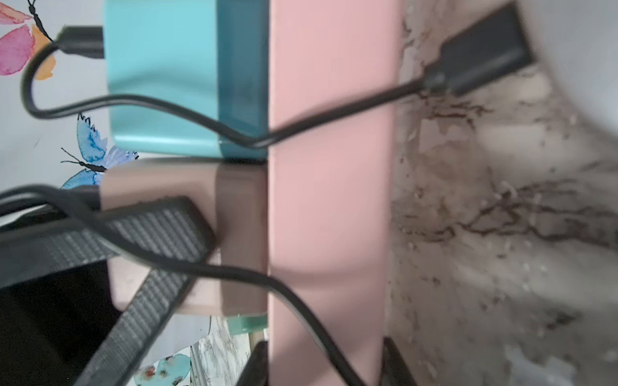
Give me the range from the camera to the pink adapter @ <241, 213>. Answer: 8.7 centimeters or so.
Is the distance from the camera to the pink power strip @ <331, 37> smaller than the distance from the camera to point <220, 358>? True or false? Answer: true
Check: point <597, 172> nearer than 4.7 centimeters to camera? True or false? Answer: false
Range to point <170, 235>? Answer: Looks like 8.1 centimeters.
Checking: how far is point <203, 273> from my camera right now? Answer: The camera is 7.6 centimeters from point <203, 273>.
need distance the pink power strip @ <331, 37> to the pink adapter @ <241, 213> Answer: About 4.8 centimeters apart.
